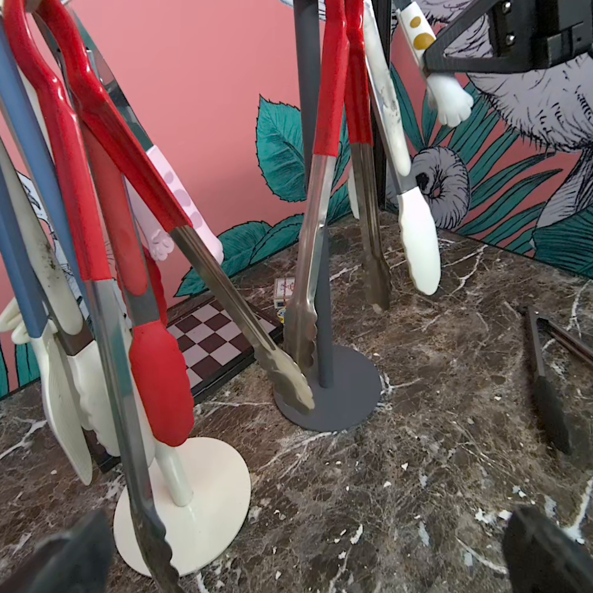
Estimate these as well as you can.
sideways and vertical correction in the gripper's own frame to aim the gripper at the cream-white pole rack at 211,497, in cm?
left 9.5 cm, down 27.3 cm
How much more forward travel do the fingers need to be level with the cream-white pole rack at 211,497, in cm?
about 22.3 cm
